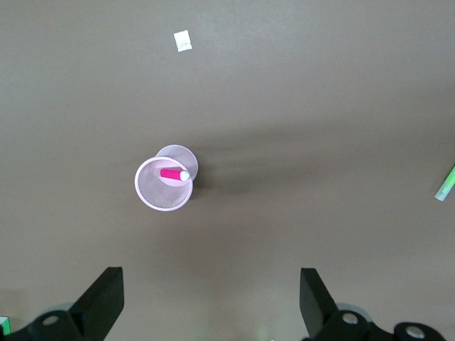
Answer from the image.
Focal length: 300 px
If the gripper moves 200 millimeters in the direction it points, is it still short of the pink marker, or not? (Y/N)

Y

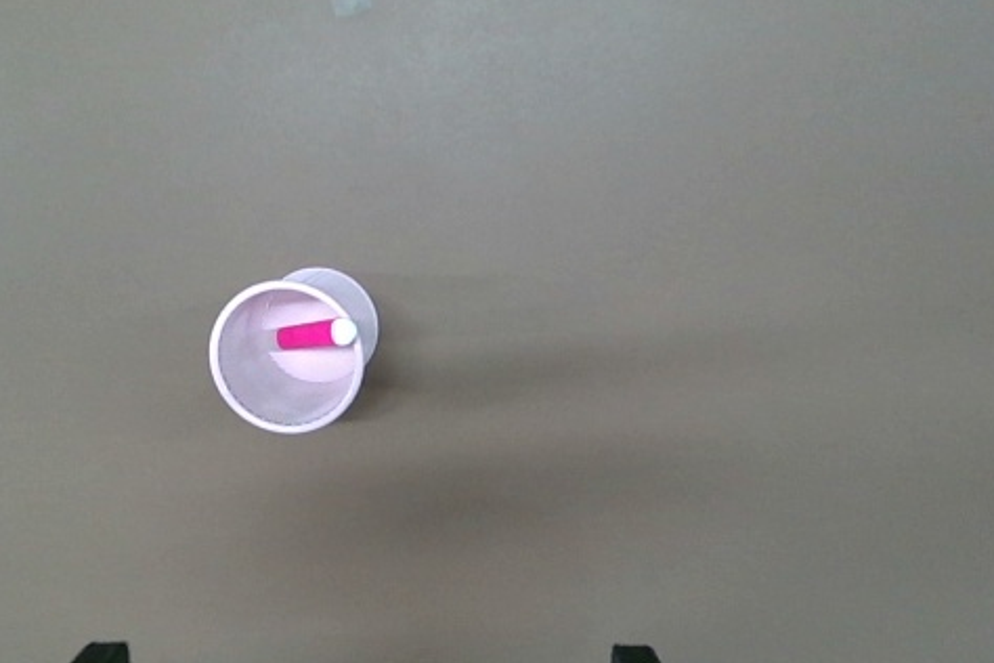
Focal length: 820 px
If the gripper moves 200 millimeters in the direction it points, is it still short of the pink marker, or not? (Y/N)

Y

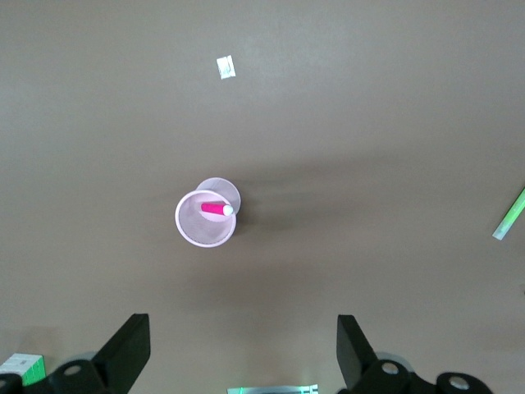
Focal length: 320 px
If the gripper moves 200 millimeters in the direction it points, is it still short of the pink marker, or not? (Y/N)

Y

